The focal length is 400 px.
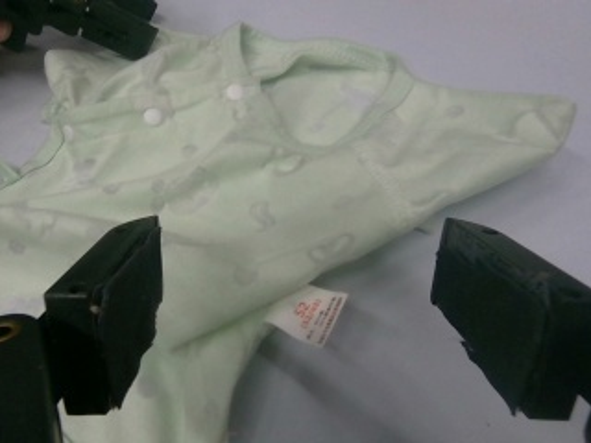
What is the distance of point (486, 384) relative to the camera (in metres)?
0.146

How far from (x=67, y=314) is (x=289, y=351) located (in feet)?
0.348

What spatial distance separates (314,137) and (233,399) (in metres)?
0.126

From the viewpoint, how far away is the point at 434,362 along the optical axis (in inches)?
5.91

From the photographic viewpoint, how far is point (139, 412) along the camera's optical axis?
0.468ft

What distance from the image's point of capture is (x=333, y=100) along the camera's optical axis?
0.218 m

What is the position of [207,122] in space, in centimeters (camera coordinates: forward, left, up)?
(20.3, 4.5, 5.1)

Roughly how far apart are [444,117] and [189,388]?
16.3 cm

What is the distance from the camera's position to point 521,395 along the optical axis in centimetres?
7.5

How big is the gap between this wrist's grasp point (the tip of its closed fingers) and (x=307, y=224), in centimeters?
5.6

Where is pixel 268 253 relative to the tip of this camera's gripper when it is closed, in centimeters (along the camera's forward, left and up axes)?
(4.8, 0.9, -0.7)

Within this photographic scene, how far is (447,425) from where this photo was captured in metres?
0.140

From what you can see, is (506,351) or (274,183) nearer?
(506,351)

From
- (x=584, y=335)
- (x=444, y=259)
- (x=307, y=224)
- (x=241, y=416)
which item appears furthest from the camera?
(x=307, y=224)

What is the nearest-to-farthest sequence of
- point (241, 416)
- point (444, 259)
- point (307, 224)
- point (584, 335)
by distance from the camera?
point (584, 335), point (444, 259), point (241, 416), point (307, 224)

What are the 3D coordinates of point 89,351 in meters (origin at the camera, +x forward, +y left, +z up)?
(0.061, 0.033, -0.021)

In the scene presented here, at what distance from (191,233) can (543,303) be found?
0.134 metres

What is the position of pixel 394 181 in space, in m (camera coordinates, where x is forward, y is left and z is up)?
(0.175, -0.041, 0.017)

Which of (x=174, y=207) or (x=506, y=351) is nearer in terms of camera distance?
(x=506, y=351)

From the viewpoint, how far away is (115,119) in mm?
212

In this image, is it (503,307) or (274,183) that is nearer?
(503,307)

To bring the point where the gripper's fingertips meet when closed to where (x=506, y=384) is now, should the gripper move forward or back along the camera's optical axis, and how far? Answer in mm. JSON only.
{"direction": "back", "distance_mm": 34}

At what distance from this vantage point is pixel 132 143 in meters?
0.206

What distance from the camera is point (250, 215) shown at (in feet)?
0.571

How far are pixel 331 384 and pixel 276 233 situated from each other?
0.062m

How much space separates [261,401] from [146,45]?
0.686ft

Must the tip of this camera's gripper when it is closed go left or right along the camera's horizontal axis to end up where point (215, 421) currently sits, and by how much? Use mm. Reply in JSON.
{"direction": "left", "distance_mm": 26}
